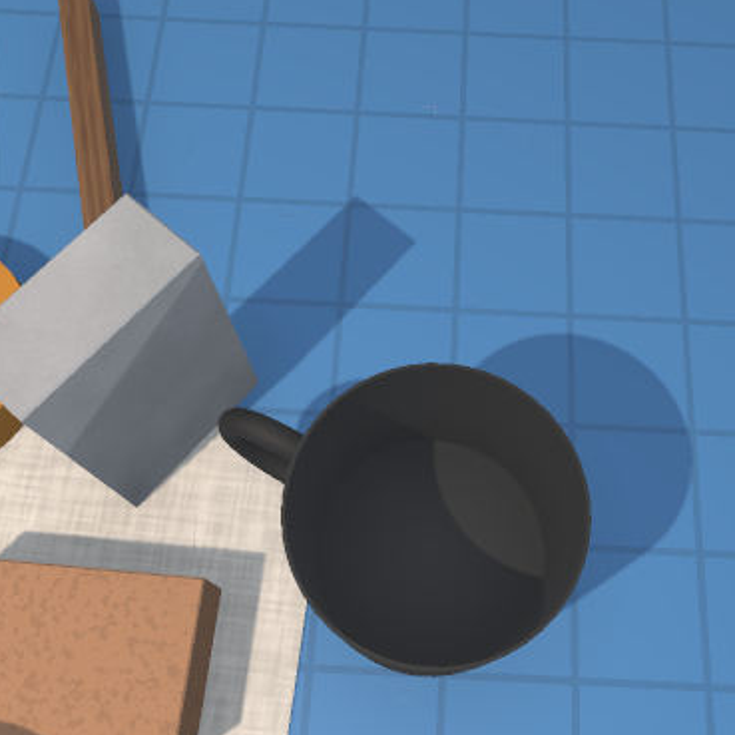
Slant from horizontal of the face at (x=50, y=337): 0 deg
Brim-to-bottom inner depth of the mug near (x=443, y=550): 3.3 inches
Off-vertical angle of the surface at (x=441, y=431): 2 deg
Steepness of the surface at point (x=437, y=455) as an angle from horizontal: 0 deg
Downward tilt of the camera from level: 69 deg
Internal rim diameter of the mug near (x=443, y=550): 3.7 inches
